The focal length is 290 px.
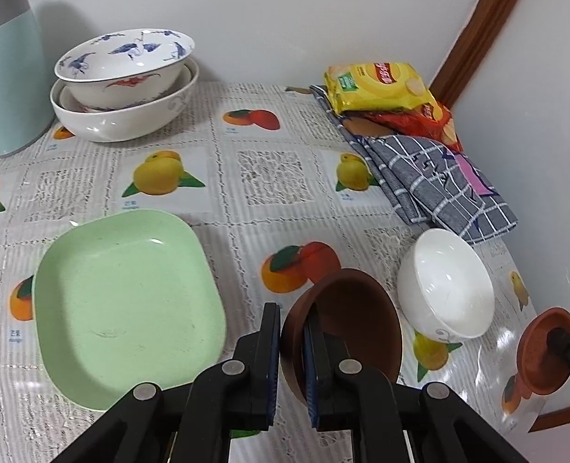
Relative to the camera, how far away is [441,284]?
0.296 meters

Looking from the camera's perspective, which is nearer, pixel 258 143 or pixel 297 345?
pixel 297 345

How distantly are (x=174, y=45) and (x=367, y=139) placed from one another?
11.86 inches

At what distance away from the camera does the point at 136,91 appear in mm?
245

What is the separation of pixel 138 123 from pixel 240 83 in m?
0.246

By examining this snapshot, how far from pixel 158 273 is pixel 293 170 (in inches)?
7.88

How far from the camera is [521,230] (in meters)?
0.466

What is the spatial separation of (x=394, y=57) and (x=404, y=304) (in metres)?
0.523

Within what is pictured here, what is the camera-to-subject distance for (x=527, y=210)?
448 mm

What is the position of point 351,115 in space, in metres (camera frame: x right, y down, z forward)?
(0.113, -0.199, 0.453)

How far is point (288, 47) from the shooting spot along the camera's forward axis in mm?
428

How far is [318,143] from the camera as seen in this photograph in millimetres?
392

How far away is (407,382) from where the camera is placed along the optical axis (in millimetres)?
226

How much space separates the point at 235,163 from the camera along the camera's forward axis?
321mm

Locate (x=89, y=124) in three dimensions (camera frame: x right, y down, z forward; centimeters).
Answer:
(-20.1, -11.1, 23.0)

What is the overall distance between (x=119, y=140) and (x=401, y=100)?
0.412 meters

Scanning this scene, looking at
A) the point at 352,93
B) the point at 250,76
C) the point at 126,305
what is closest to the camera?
the point at 126,305

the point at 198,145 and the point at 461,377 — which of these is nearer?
the point at 461,377

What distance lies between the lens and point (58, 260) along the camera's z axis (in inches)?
6.92

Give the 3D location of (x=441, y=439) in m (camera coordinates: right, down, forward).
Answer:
(0.034, 0.045, 0.043)

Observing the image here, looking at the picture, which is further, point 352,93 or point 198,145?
point 352,93

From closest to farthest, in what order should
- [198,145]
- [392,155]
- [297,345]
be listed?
[297,345]
[198,145]
[392,155]

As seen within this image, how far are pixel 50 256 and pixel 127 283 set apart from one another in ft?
0.232
